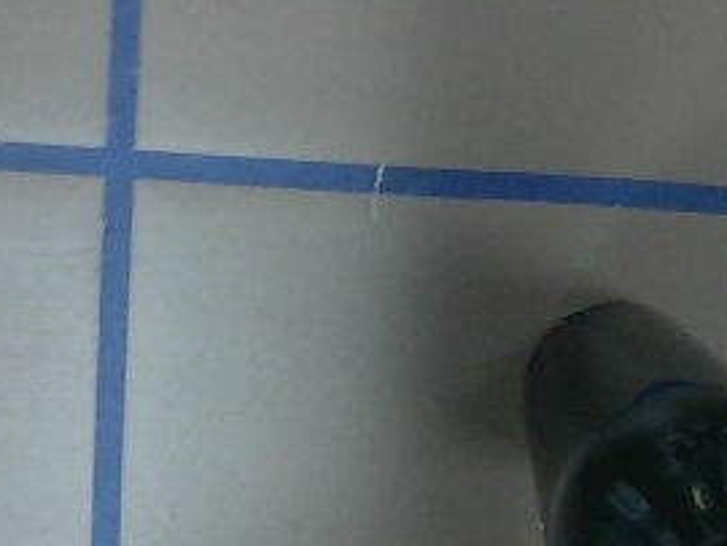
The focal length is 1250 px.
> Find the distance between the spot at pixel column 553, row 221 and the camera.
0.42 m
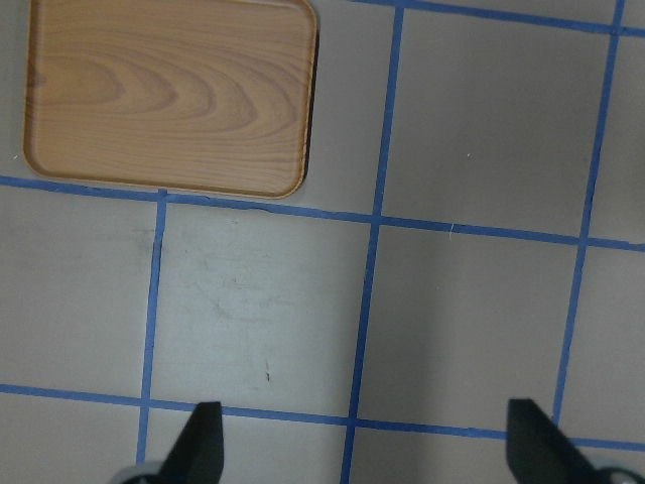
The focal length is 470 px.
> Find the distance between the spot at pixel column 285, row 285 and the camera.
0.53 m
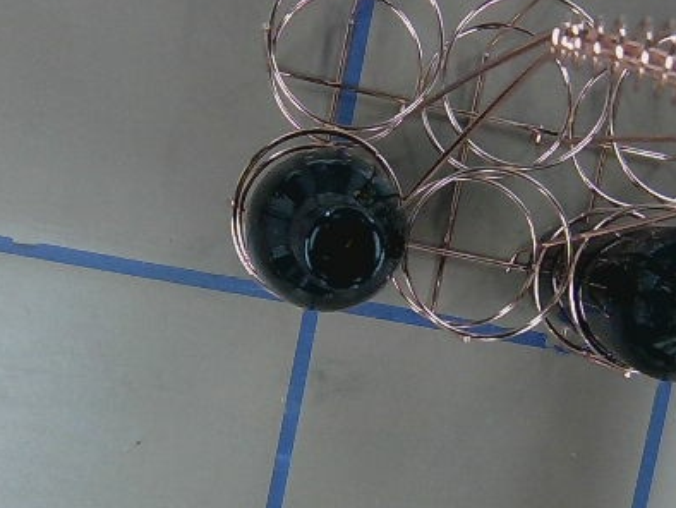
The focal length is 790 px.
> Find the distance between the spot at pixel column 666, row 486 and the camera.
0.52 m
